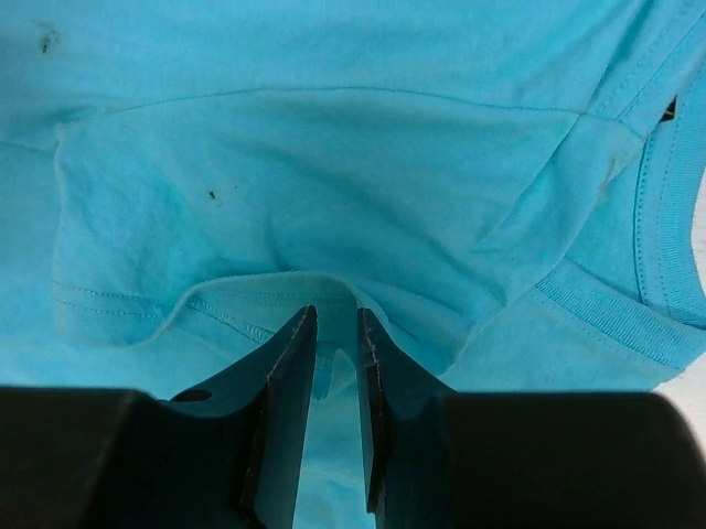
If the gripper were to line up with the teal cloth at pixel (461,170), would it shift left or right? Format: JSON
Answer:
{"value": "right"}
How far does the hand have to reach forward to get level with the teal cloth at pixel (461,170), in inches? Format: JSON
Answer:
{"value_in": 1.7}
